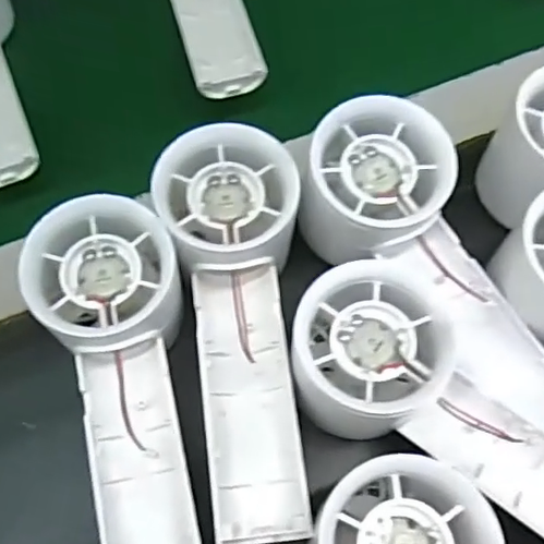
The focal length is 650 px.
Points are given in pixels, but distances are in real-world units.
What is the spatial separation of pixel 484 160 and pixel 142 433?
0.199 metres

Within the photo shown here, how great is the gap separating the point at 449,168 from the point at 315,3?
231 mm

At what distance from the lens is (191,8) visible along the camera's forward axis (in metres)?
0.338

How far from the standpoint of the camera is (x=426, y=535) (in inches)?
8.38

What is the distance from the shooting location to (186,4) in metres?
0.338

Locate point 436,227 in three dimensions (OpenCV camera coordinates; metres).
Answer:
(0.069, -0.019, 0.276)

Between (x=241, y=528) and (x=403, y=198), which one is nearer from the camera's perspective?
(x=241, y=528)

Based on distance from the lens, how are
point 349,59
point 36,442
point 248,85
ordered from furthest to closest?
point 349,59
point 248,85
point 36,442

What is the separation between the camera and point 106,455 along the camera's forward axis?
234mm

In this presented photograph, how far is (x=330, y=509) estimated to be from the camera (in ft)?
0.677

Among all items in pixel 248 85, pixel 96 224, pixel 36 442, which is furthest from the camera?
pixel 248 85

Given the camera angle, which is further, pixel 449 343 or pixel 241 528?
pixel 449 343

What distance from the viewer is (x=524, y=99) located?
0.913 feet

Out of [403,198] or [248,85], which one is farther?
[248,85]

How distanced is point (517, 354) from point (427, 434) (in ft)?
0.191

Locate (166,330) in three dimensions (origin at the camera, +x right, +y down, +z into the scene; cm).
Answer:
(-4.2, 2.3, 25.2)

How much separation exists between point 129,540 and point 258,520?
1.84 inches

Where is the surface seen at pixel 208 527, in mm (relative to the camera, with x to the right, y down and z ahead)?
(-22, 90, 223)

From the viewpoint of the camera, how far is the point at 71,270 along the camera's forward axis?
9.64 inches

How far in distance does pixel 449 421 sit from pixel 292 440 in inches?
2.33

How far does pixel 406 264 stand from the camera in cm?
27.5

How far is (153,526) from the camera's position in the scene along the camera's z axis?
8.89 inches

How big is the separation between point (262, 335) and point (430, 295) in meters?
0.073
